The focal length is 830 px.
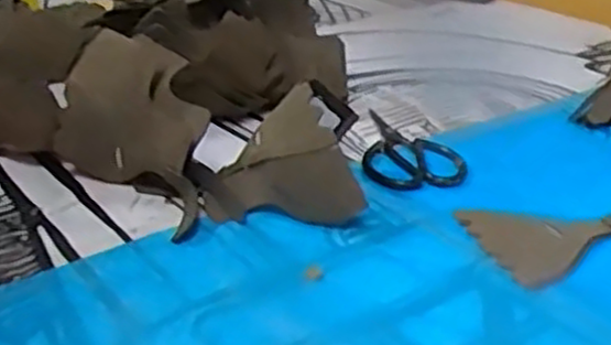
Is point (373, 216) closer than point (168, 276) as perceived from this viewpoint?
No

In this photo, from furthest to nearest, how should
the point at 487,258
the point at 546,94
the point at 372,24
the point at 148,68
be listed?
the point at 372,24, the point at 546,94, the point at 148,68, the point at 487,258

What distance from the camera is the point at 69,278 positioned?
642 millimetres

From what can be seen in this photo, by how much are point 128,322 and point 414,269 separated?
0.226m

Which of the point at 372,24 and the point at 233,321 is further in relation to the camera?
the point at 372,24

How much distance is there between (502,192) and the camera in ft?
2.465

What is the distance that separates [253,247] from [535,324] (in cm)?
22.9

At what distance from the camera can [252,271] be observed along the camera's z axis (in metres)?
0.646

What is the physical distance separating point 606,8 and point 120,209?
116.6cm

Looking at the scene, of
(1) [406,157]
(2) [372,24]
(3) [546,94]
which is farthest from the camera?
(2) [372,24]

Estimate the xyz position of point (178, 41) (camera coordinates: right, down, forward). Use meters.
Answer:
(-0.133, -0.138, 0.872)

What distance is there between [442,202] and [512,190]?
0.065 meters

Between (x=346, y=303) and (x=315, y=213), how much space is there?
11.7 cm

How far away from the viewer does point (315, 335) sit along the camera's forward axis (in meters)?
0.575

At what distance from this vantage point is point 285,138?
703 millimetres

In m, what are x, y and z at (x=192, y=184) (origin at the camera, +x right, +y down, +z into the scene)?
(-0.102, 0.011, 0.739)

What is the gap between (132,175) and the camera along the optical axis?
0.774 meters

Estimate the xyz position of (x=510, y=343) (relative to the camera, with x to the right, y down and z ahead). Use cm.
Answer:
(14.1, 11.8, 57.3)

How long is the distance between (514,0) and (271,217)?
0.995m

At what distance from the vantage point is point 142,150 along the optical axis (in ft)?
2.462

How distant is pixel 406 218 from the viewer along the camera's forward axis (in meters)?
0.727

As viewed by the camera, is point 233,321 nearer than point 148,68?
Yes

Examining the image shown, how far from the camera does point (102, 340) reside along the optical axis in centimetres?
57.1
